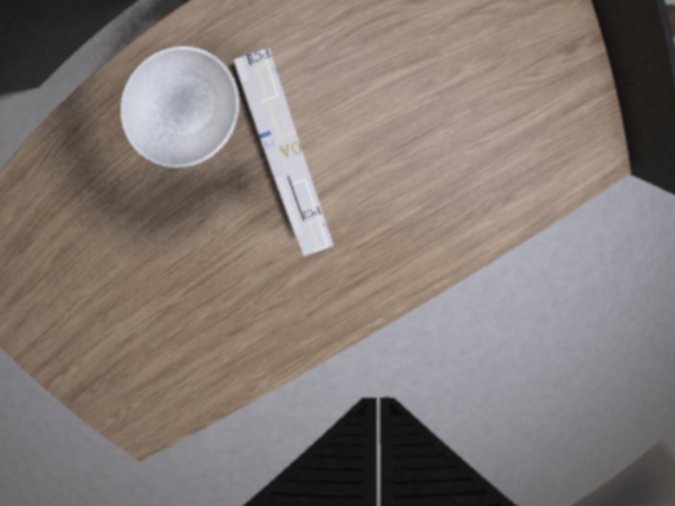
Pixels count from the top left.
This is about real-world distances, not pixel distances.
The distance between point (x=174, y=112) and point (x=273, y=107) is 13.8 cm.
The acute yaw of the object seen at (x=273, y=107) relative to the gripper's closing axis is 77°.
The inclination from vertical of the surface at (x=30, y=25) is 0°.
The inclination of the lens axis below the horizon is 63°.
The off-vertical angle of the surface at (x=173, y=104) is 90°.
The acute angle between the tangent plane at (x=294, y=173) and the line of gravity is 90°.
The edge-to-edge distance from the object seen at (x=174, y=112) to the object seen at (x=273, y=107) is 0.8 cm.
